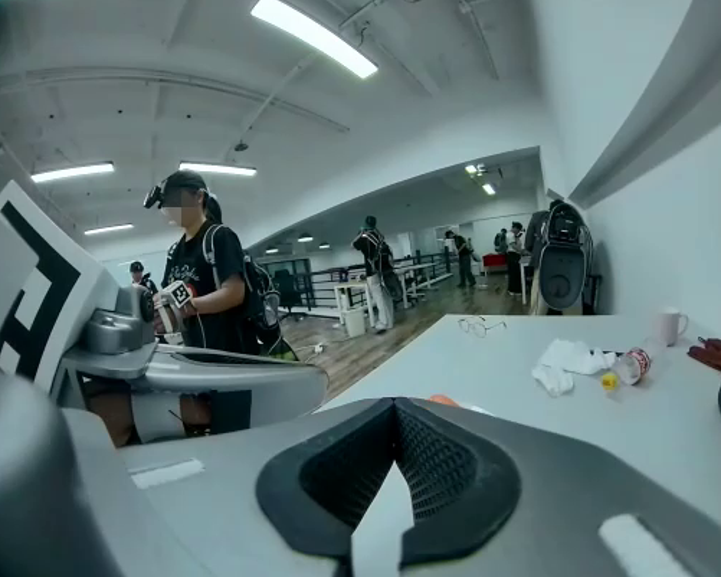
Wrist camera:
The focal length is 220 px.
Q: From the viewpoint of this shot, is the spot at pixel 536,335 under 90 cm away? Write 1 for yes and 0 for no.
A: 1
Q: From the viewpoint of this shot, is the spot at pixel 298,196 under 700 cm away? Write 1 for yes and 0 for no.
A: 1
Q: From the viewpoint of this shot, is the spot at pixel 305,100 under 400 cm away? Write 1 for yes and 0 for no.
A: 1
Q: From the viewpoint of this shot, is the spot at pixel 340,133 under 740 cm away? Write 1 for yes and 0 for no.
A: 1
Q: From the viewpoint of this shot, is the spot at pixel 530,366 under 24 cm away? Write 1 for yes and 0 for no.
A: 0
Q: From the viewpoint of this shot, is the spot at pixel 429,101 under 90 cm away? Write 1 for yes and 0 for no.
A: 0
